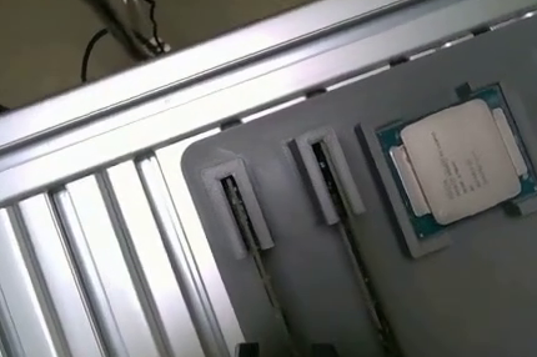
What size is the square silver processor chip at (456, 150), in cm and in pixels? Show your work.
Physical size ≈ 4.2 cm
Endpoints: (439, 112), (483, 210)
Size in the image = √((483 − 439)² + (210 − 112)²) = 107 px
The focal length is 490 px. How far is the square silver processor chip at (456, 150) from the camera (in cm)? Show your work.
Depth = focal length × physical size ÷ size in the image = 490 × 4.2 ÷ 107 = 19.2 cm
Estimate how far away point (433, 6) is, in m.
0.220
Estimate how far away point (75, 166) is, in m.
0.211
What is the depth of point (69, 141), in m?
0.215
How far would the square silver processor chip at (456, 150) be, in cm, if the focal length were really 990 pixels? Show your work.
Depth = focal length × physical size ÷ size in the image = 990 × 4.2 ÷ 107 = 38.9 cm
